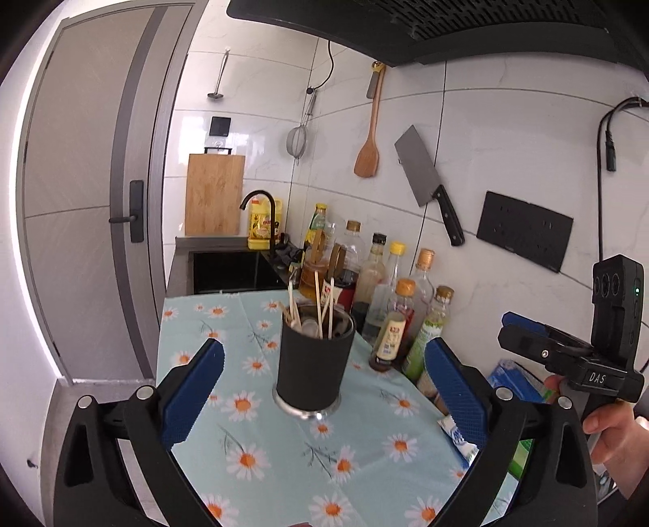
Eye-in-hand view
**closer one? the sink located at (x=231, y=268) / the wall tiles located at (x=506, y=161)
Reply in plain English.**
Of the sink located at (x=231, y=268) and the wall tiles located at (x=506, y=161), the camera is closer to the wall tiles.

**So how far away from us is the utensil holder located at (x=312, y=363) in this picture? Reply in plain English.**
The camera sees the utensil holder located at (x=312, y=363) at a depth of 32.1 centimetres.

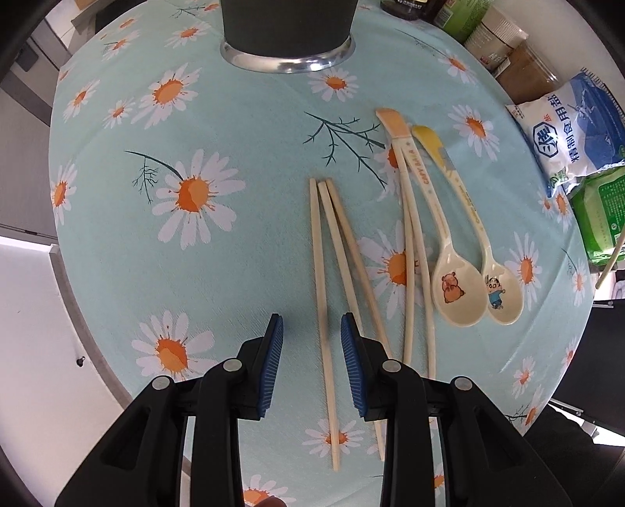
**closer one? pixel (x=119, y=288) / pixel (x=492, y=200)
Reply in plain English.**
Of pixel (x=119, y=288) and pixel (x=492, y=200), the camera is closer to pixel (x=119, y=288).

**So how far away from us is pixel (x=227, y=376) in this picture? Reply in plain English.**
The camera sees pixel (x=227, y=376) at a depth of 7.0 centimetres.

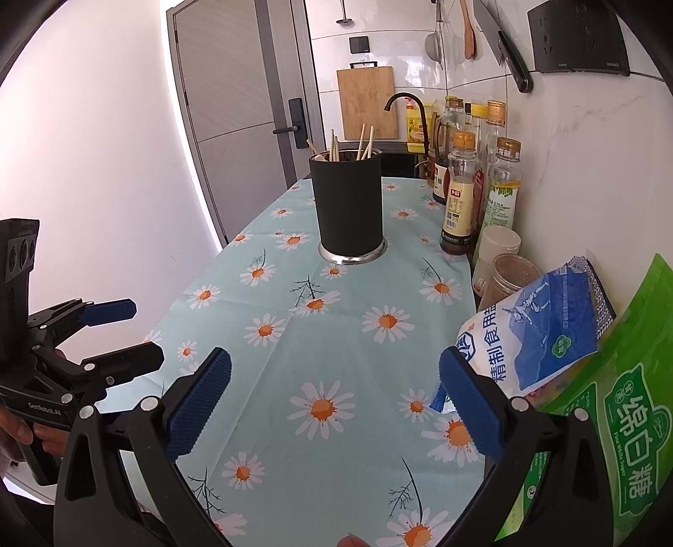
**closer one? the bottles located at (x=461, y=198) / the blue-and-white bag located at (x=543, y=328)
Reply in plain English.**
Of the bottles located at (x=461, y=198) and the blue-and-white bag located at (x=543, y=328), the camera is closer to the blue-and-white bag.

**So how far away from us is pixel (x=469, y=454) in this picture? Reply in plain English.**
The camera sees pixel (x=469, y=454) at a depth of 16.9 centimetres.

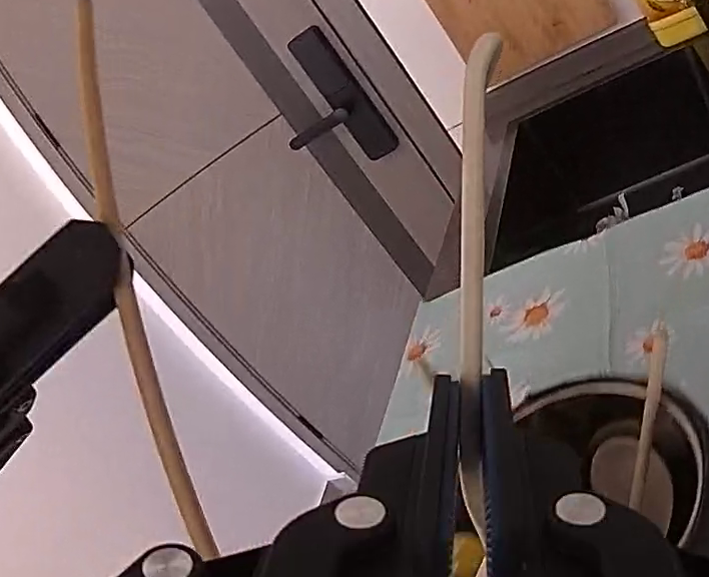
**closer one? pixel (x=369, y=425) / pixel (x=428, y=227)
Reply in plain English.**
Of pixel (x=369, y=425) and pixel (x=428, y=227), the camera is closer to pixel (x=428, y=227).

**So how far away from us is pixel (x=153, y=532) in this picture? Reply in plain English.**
The camera sees pixel (x=153, y=532) at a depth of 143.3 centimetres.

